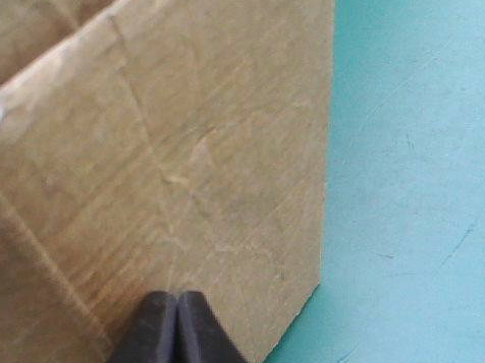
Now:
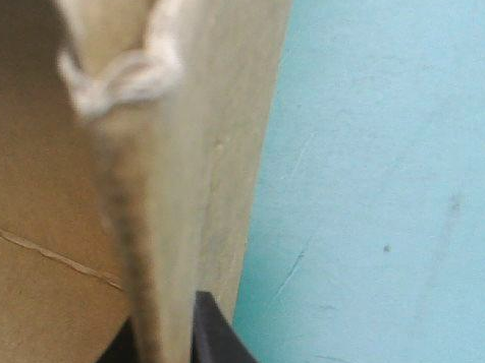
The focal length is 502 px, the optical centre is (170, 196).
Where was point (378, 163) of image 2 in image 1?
out of view
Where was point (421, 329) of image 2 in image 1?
out of view
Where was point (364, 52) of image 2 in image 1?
out of view
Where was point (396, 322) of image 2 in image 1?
out of view
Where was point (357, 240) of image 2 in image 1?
out of view
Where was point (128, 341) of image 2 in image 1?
on the gripper
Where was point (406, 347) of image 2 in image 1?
out of view
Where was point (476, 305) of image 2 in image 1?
out of view
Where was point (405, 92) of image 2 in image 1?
out of view
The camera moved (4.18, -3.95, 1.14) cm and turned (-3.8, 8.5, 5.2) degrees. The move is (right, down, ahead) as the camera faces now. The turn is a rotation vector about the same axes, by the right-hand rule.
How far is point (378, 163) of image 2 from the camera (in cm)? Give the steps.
In image 1: out of view, so can't triangulate
Estimated depth ≈ 24.6 cm
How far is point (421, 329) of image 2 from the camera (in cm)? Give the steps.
In image 1: out of view, so can't triangulate
Estimated depth ≈ 21.5 cm
